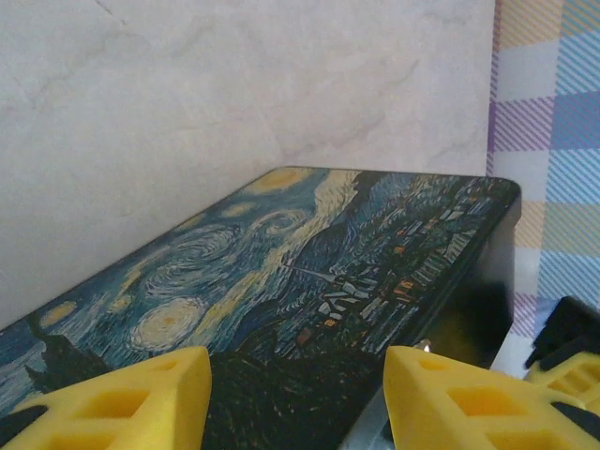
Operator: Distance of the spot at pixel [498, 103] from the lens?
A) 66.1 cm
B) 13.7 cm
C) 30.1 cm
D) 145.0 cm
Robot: A
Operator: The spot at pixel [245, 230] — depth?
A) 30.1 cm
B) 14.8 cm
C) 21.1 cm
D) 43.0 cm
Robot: C
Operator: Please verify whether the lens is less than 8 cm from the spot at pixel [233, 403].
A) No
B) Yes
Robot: A
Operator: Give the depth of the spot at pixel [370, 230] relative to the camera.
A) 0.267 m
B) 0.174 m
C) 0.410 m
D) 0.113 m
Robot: B
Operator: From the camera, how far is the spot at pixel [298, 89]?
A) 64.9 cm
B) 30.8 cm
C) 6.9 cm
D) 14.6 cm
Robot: B
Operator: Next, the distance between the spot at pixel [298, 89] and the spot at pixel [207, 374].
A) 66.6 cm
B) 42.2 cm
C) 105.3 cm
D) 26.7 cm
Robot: D
